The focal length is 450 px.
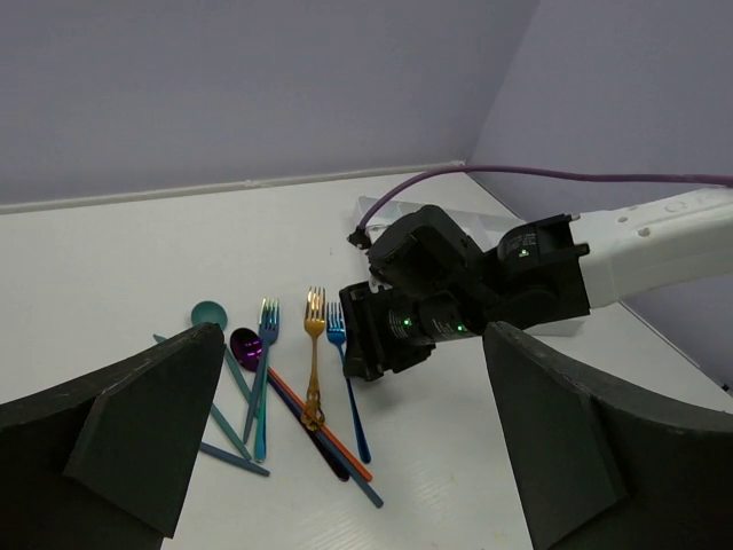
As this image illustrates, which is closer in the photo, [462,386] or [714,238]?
[714,238]

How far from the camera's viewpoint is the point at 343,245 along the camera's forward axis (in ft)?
2.33

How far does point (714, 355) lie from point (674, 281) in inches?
22.84

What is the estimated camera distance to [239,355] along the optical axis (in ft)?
1.65

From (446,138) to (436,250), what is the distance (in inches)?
28.85

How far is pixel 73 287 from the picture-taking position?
525 millimetres

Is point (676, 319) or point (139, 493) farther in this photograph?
point (676, 319)

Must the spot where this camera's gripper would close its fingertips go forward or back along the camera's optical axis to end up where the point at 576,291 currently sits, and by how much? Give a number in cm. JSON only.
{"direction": "forward", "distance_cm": 18.5}

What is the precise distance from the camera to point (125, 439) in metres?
0.10

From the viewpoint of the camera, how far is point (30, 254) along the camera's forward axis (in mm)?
545

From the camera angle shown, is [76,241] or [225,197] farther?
[225,197]

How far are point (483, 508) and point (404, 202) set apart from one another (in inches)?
19.68

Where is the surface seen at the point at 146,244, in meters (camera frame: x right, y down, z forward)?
(-0.304, -0.050, 0.605)

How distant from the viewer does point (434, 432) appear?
0.51m

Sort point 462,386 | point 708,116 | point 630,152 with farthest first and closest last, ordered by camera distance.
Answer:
1. point 630,152
2. point 708,116
3. point 462,386

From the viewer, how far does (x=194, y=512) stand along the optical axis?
38.6 cm

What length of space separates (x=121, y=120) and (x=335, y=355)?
0.46 metres

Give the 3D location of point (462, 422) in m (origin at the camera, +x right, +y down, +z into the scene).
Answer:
(0.110, 0.168, 0.533)

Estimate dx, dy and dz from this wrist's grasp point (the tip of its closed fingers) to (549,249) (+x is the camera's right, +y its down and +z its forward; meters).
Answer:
(0.142, -0.041, 0.190)

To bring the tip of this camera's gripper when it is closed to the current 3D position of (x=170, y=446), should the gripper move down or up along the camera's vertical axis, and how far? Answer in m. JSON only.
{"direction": "down", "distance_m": 0.026}

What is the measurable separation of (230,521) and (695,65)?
87.4cm

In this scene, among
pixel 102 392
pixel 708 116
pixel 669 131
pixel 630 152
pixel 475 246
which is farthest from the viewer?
pixel 630 152

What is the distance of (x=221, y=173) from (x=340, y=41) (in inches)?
11.69

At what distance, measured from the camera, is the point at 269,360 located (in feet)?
1.71

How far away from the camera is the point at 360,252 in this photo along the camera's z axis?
710 mm

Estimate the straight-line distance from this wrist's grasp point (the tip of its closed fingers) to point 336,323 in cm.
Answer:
43.9

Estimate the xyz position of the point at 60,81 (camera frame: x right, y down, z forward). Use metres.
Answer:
(-0.395, -0.254, 0.565)
